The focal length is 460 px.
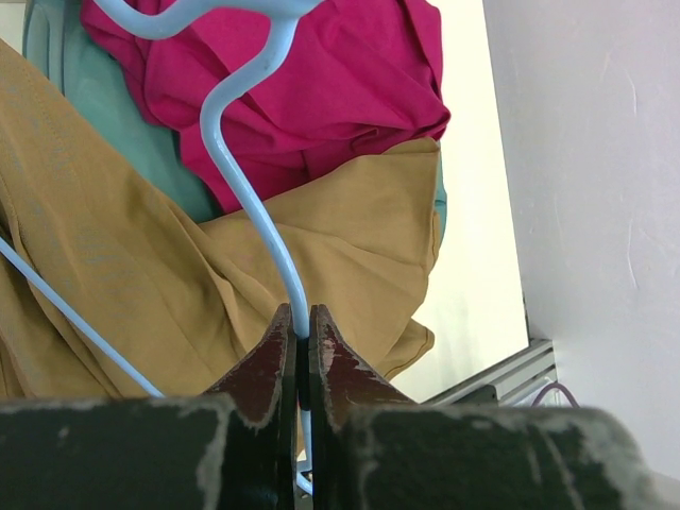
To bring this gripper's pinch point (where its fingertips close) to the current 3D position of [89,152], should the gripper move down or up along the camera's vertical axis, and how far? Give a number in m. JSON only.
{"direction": "up", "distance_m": 0.076}

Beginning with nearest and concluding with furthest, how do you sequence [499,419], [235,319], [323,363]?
1. [499,419]
2. [323,363]
3. [235,319]

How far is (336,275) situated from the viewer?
32.6cm

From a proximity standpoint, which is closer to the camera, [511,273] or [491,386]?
[491,386]

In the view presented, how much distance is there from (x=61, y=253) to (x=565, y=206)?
2.444 ft

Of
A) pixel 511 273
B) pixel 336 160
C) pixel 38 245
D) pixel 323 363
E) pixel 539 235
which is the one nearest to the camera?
pixel 323 363

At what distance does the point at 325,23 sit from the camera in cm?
36.6

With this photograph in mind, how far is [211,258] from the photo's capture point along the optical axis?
10.99 inches

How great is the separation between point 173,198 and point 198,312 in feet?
0.431

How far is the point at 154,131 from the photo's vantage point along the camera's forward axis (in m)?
0.355

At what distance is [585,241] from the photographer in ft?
2.455

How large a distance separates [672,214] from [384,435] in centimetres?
78.3

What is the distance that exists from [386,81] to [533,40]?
513mm

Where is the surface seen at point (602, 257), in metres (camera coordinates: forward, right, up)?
(0.733, 0.405, -0.004)

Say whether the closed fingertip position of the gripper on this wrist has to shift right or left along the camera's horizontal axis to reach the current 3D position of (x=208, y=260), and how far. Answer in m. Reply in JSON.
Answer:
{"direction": "left", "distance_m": 0.070}

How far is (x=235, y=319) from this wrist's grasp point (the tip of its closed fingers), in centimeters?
13.9

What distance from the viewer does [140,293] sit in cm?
24.9

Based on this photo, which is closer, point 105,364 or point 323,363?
point 323,363

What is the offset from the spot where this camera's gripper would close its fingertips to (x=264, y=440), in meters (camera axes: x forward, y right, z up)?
(-0.107, 0.005, 0.002)

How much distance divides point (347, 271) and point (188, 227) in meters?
0.117

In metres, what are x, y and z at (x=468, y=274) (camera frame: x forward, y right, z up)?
(0.651, 0.176, -0.027)

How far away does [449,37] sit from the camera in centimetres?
66.4

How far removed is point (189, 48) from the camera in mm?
317

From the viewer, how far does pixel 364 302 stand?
0.342 metres

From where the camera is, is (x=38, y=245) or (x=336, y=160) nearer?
(x=38, y=245)

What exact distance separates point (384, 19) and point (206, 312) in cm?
29.0

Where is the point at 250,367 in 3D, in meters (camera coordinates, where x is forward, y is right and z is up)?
(0.090, -0.018, -0.022)
